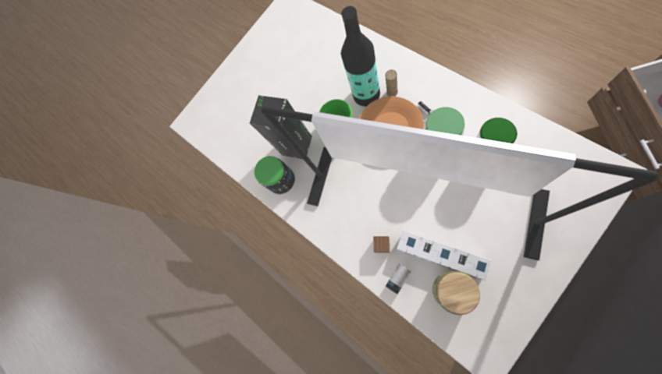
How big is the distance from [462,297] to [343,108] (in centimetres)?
50.4

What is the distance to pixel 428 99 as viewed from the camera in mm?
877

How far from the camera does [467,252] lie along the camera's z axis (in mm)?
728

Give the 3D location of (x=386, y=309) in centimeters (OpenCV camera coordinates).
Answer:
(25.6, 56.4, 153.1)

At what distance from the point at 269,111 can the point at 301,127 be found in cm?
31.7

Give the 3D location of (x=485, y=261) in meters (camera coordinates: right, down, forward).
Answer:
(0.330, 0.160, 0.716)

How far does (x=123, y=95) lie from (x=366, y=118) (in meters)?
2.022

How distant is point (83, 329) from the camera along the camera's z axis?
535 millimetres

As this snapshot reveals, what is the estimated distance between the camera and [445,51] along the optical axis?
179.7cm

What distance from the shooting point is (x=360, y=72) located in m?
0.757

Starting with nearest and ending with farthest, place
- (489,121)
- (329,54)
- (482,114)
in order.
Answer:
1. (489,121)
2. (482,114)
3. (329,54)

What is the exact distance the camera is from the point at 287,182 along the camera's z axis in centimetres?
85.2

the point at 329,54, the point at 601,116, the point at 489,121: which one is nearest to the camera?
the point at 489,121

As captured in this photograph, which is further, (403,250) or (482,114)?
(482,114)

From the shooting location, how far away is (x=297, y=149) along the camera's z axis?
0.681 metres

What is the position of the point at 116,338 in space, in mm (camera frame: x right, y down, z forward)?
(-363, 257, 566)

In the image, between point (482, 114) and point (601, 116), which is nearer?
point (482, 114)

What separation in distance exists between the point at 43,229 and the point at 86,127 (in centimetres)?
188.9

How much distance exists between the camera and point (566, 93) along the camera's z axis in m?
1.607

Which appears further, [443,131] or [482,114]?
[482,114]

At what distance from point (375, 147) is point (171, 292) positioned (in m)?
0.633

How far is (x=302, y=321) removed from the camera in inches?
50.85

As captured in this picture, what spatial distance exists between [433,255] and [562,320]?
36.2cm
